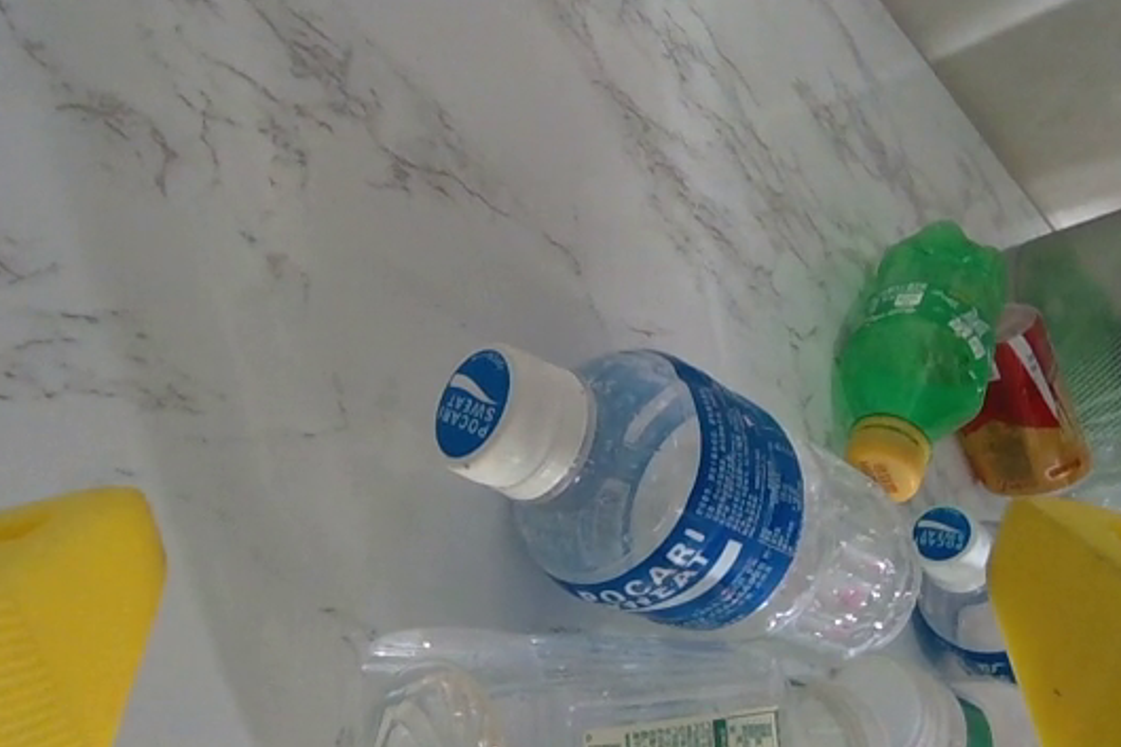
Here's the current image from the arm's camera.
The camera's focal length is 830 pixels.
> If the photo were cut vertically halfway between the green bottle at pixel (x=919, y=335) and the blue-labelled bottle at pixel (x=686, y=504), would the blue-labelled bottle at pixel (x=686, y=504) be on the right or left piece?
left
> If the photo were cut along a vertical line running between the red-labelled bottle at pixel (x=1024, y=409) and the blue-labelled bottle at pixel (x=686, y=504), which piece would hold the red-labelled bottle at pixel (x=1024, y=409), the left or right one?
right
> A crop window starts centred on the image; to move it farther from the red-labelled bottle at pixel (x=1024, y=409), should it slide right or left?
left
